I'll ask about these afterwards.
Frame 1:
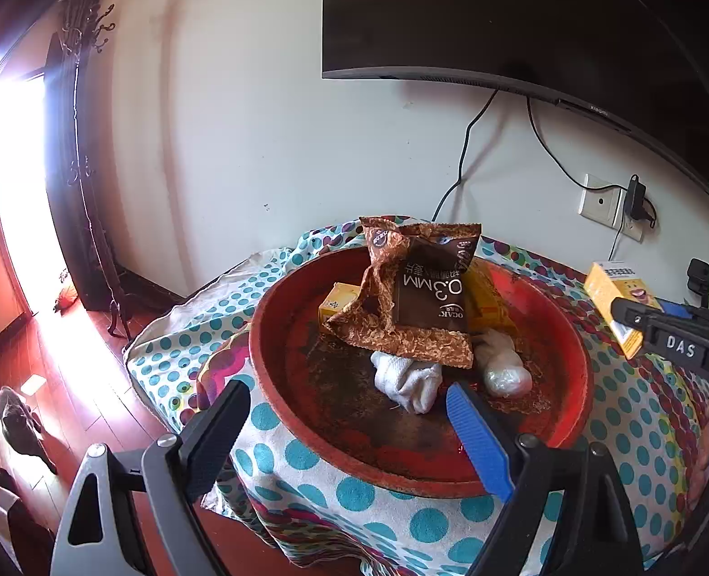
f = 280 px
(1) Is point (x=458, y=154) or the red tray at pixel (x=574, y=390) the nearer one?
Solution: red tray at pixel (x=574, y=390)
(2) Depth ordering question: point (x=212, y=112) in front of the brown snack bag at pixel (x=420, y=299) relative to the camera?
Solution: no
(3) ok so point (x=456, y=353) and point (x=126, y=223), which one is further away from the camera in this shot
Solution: point (x=126, y=223)
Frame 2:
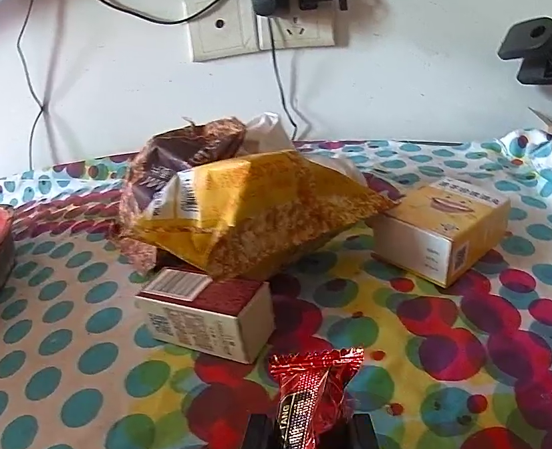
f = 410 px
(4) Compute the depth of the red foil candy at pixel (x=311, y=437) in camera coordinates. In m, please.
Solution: 0.09
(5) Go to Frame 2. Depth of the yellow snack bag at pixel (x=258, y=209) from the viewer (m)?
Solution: 0.18
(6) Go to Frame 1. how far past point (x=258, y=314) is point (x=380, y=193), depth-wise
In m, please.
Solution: 0.34
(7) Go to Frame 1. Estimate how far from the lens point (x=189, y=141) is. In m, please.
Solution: 0.73
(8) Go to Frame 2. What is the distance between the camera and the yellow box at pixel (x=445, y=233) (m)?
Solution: 0.20
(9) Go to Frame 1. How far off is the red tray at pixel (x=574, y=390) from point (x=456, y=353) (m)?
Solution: 0.13
